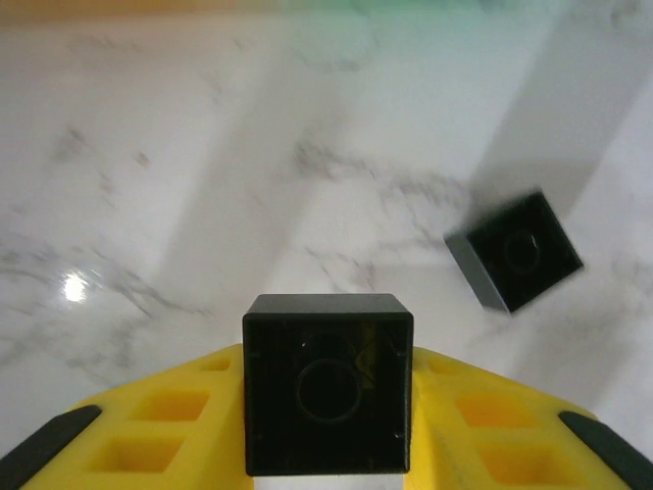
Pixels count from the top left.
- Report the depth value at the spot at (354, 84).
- Maybe 153 millimetres.
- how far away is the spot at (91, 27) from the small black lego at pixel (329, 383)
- Around 153 millimetres, point to point.
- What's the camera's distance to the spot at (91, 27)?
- I'd say 145 millimetres.
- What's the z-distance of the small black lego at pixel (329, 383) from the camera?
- 75 millimetres from the camera.
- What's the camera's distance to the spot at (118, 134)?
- It's 145 millimetres away.
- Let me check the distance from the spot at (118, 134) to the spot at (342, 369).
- ~123 millimetres
